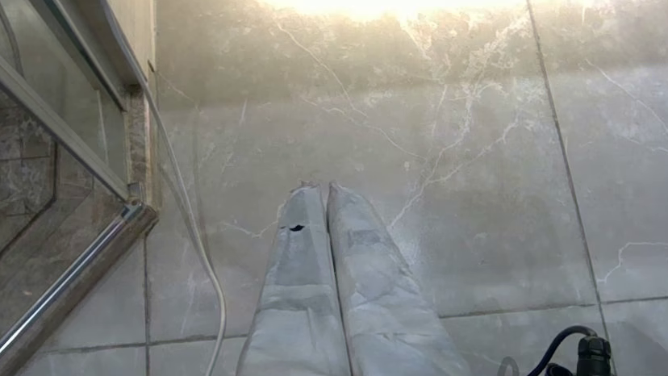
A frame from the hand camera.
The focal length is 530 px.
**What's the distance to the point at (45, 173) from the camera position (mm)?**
Around 647 mm.

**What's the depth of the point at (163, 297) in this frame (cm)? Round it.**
The point at (163, 297) sits about 63 cm away.

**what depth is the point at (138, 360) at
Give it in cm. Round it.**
I'd estimate 59 cm.

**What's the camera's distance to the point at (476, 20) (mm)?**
Approximately 820 mm.

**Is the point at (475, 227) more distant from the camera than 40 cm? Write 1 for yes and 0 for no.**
1

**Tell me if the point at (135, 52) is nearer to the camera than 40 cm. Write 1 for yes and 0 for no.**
0

